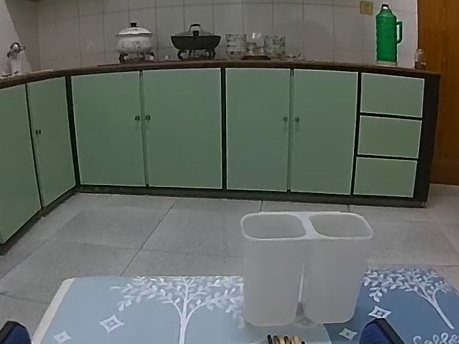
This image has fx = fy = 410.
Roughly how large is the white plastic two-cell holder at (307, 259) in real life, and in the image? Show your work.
True span ≈ 13.1 cm
Edges: (306, 211), (306, 317)
Span in the image = 317 - 211 = 106 px
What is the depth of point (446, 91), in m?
2.321
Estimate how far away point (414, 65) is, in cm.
199.5
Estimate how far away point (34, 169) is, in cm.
203.3
